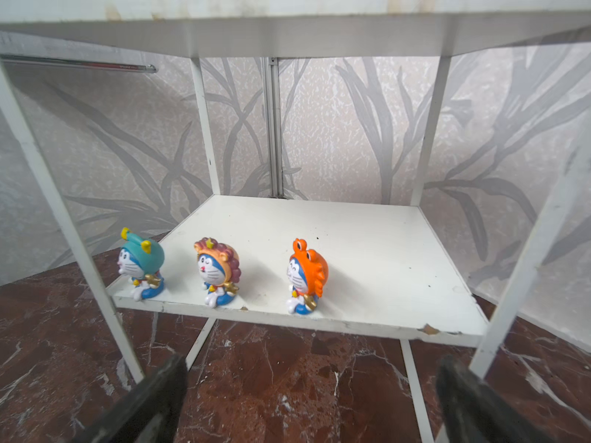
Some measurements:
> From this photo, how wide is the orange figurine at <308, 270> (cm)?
2.6 cm
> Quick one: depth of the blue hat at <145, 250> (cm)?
17.6 cm
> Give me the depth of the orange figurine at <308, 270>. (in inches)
6.3 in
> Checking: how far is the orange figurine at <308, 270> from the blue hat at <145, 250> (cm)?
11.6 cm
